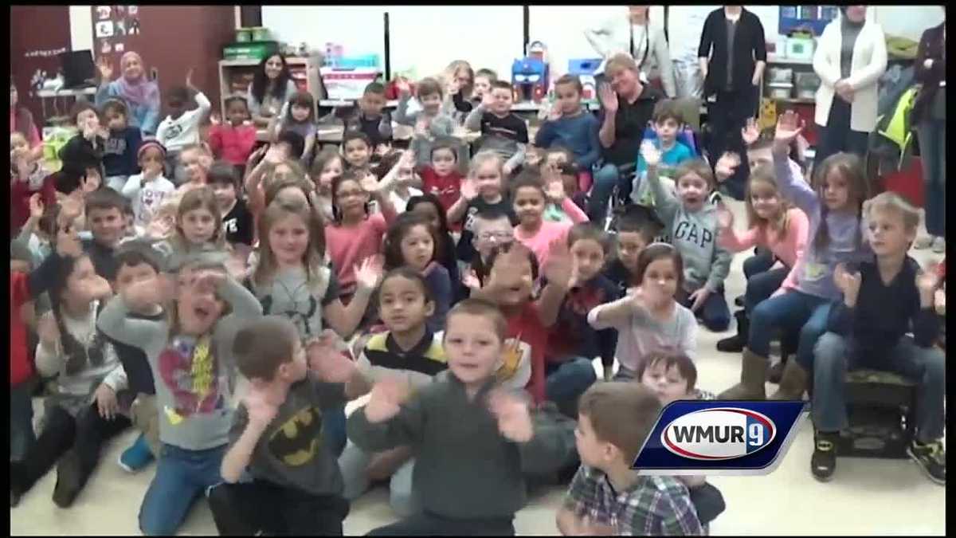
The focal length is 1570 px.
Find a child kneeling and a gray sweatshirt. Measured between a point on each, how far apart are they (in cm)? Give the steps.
Child kneeling: pixel (283, 438), depth ≈ 406.5 cm
Gray sweatshirt: pixel (460, 451), depth ≈ 399.6 cm
Offset across the image ≈ 46.2 cm
Depth offset = 406.5 - 399.6 = 6.9 cm
Distance = sqrt(offset across the image^2 + depth offset^2) = sqrt(46.2^2 + 6.9^2) = 46.7 cm
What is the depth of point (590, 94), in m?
4.183
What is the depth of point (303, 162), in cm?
427.1
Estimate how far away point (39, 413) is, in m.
4.273
